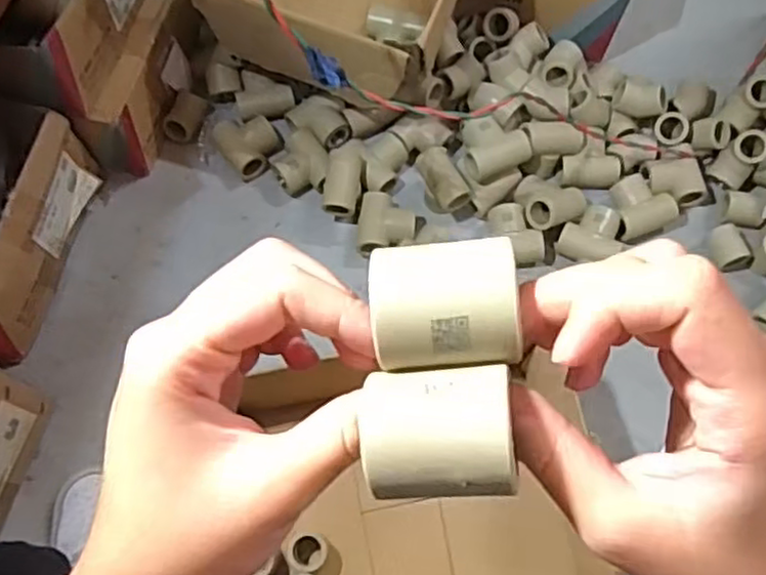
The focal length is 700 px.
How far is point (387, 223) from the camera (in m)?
0.701
